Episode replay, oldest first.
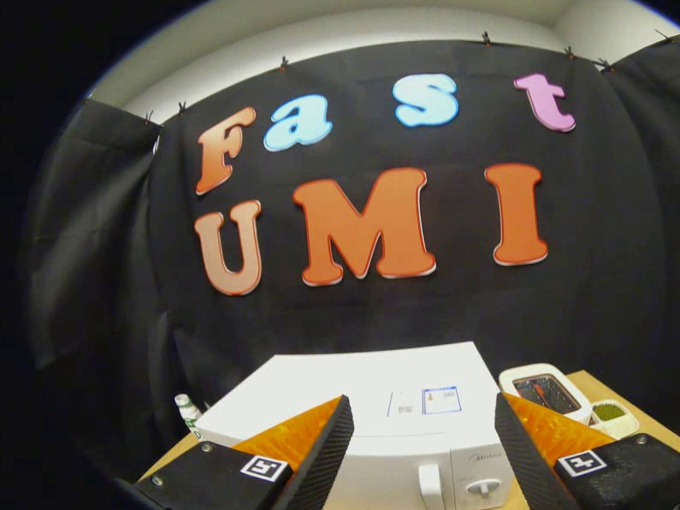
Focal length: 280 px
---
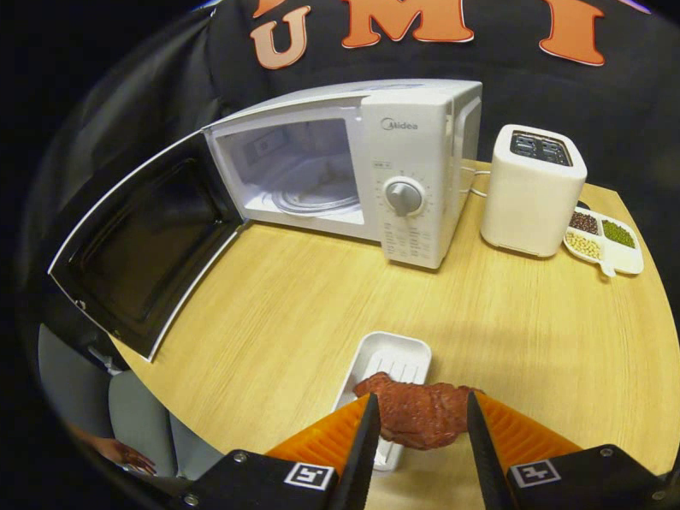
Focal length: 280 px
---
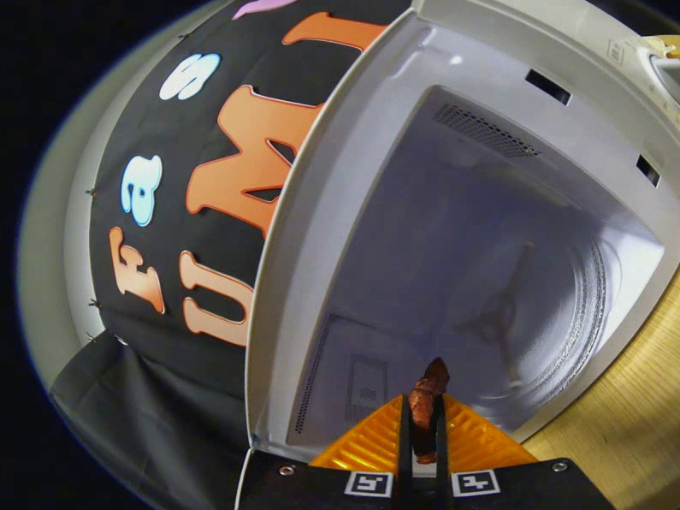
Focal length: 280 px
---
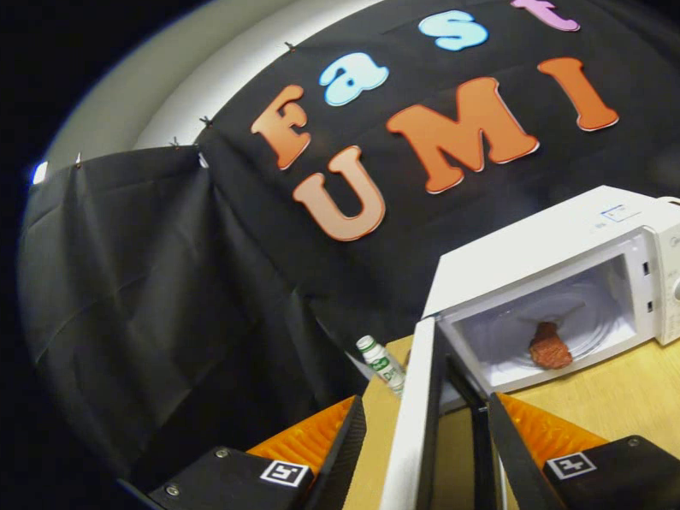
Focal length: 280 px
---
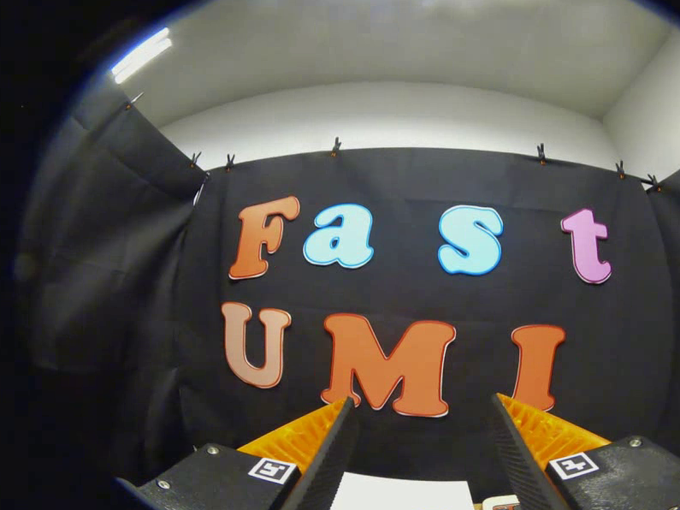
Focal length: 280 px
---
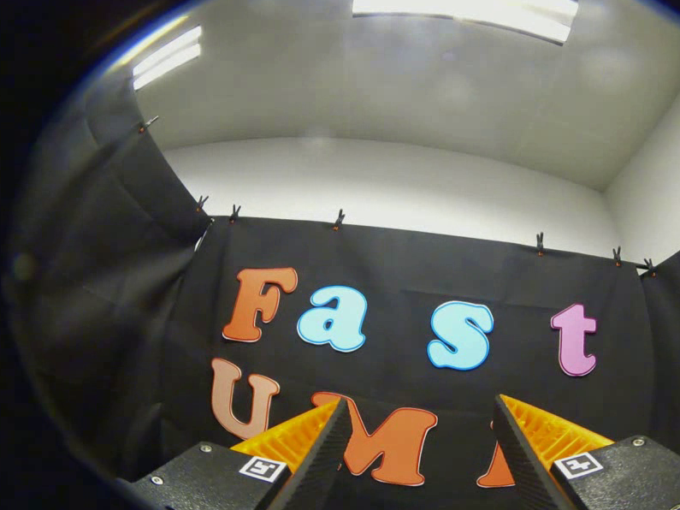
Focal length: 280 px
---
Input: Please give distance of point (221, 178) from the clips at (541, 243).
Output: Roughly 2713 mm.
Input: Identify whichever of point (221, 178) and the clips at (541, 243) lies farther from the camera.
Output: Point (221, 178).
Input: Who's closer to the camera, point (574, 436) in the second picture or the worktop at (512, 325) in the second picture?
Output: Point (574, 436) in the second picture.
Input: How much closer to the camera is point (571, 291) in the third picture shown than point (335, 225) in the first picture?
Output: 551 mm.
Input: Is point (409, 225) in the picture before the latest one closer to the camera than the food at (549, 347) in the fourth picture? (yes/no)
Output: No.
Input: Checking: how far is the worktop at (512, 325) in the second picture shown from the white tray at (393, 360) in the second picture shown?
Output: Roughly 152 mm.
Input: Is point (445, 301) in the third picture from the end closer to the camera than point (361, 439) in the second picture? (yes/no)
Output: No.
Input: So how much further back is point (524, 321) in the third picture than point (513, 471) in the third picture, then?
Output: Roughly 157 mm.
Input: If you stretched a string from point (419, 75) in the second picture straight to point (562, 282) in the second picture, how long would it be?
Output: Roughly 634 mm.
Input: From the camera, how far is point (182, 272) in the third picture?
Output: Roughly 702 mm.
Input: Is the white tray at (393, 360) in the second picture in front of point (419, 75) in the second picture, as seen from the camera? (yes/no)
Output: Yes.
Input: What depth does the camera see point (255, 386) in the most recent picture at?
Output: Roughly 751 mm.
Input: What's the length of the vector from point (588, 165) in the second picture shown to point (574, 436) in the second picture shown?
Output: Roughly 670 mm.
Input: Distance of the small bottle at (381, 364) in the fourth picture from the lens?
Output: Roughly 539 mm.
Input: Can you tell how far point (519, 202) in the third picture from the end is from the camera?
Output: Roughly 630 mm.
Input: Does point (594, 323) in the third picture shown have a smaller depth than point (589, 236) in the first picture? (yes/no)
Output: Yes.
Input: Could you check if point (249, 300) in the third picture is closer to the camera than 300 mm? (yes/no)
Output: No.
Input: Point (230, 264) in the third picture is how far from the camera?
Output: Roughly 664 mm.
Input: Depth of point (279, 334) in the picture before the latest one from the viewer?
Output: Roughly 786 mm.
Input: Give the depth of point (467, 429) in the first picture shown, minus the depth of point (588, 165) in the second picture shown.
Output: -255 mm.
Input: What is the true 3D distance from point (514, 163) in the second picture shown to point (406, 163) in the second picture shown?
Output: Roughly 137 mm.
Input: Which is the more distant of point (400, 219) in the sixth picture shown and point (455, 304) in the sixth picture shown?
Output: Point (400, 219) in the sixth picture shown.
